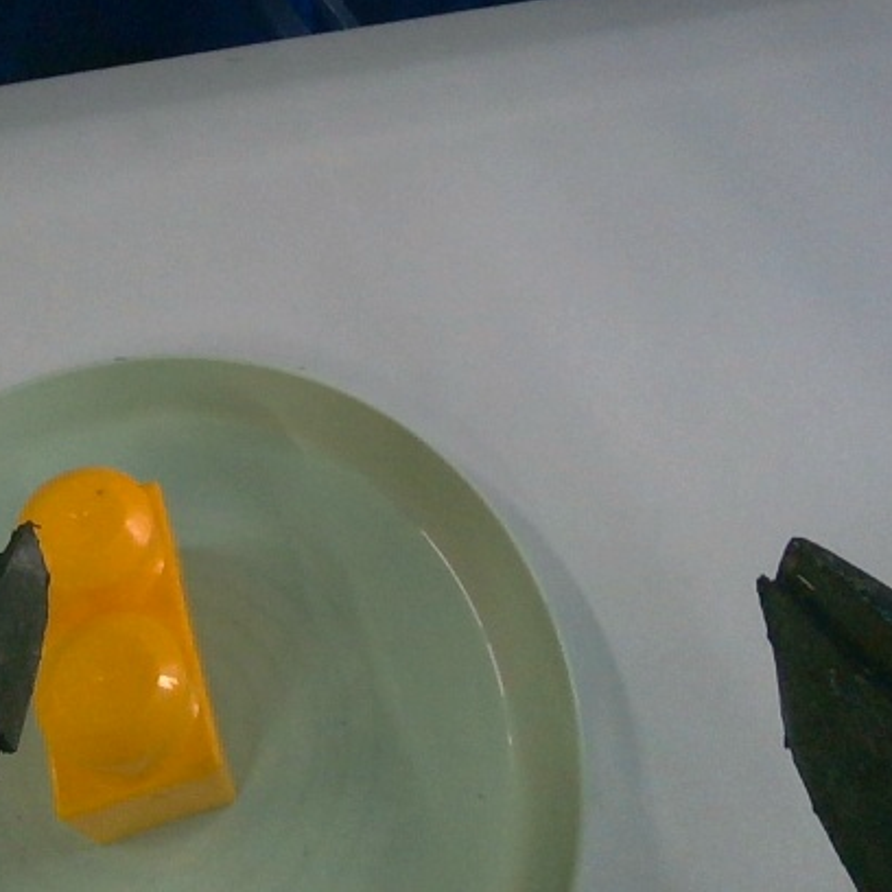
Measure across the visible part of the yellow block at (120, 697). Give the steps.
Physical size ≈ 7.4 cm
Opposite edges: (67, 472), (151, 828)
Apparent size = sqrt((151 - 67)^2 + (828 - 472)^2) = 366 px
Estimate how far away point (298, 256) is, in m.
0.294
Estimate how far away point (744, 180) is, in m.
0.321
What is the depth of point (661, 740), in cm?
20.2
